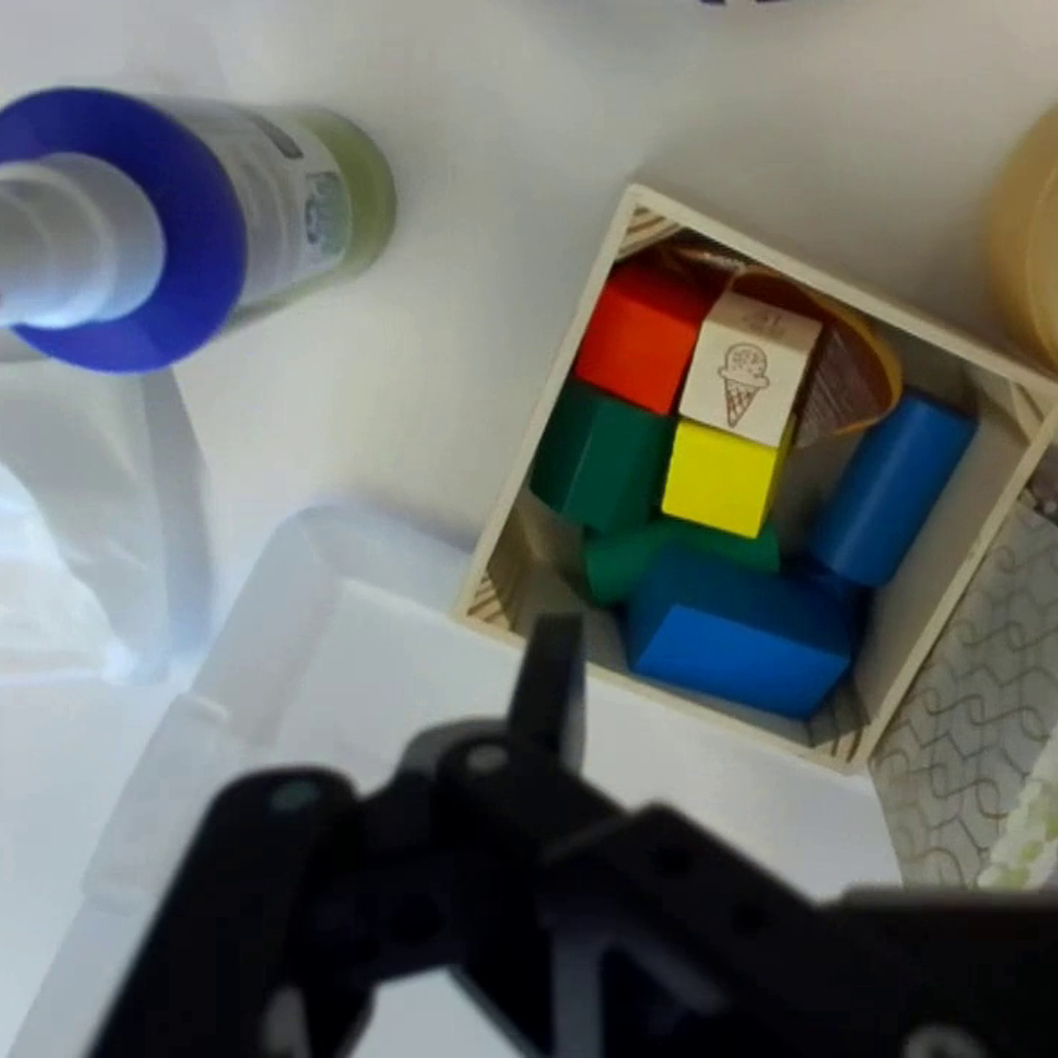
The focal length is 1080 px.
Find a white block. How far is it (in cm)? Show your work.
Location: (757, 340)
Edges: (726, 429), (769, 306)
Size in the image = √((769 − 726)² + (429 − 306)²) = 130 px
Actual size ≈ 3.8 cm
Distance = focal length × actual size / size in the image = 1080 × 3.8 / 130 = 31.6 cm
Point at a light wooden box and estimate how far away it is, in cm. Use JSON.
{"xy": [522, 575], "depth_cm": 32.5}
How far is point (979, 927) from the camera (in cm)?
9.3
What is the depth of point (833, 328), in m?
0.32
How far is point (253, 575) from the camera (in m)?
0.33
